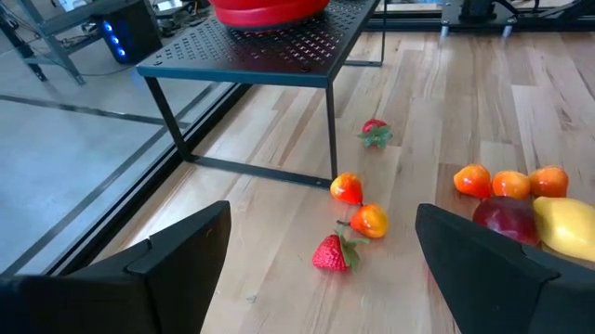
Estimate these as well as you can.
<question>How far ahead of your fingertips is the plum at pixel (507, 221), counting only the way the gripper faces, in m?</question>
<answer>0.114 meters</answer>
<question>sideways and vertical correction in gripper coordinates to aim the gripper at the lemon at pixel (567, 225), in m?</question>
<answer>right by 0.199 meters, down by 0.066 meters</answer>
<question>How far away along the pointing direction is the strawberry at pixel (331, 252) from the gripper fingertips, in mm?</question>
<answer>120 millimeters</answer>
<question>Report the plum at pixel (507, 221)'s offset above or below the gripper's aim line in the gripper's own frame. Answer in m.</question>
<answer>down by 0.065 meters</answer>
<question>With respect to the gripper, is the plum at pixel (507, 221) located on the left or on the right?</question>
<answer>right</answer>
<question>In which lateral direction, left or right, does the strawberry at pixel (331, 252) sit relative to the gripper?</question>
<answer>right</answer>
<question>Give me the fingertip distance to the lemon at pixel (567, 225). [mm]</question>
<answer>236 millimeters</answer>
